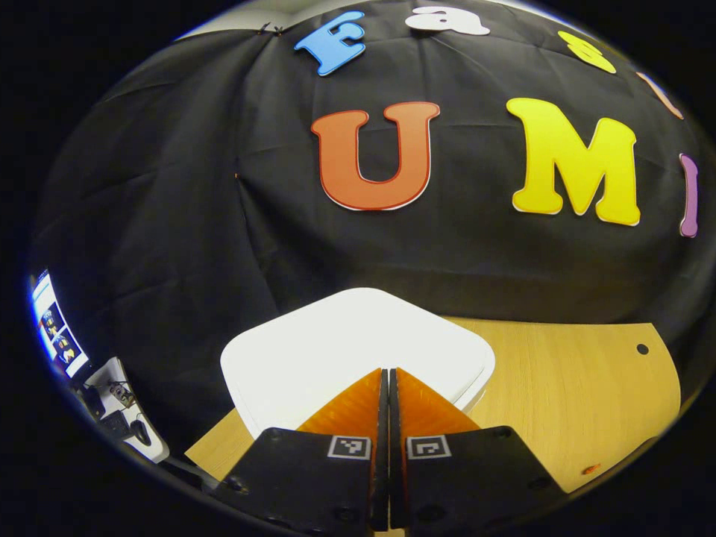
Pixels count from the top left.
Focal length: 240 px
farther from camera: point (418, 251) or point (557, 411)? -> Point (418, 251).
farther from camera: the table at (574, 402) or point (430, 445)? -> The table at (574, 402).
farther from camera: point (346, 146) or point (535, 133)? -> Point (346, 146).
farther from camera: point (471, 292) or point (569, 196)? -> Point (471, 292).
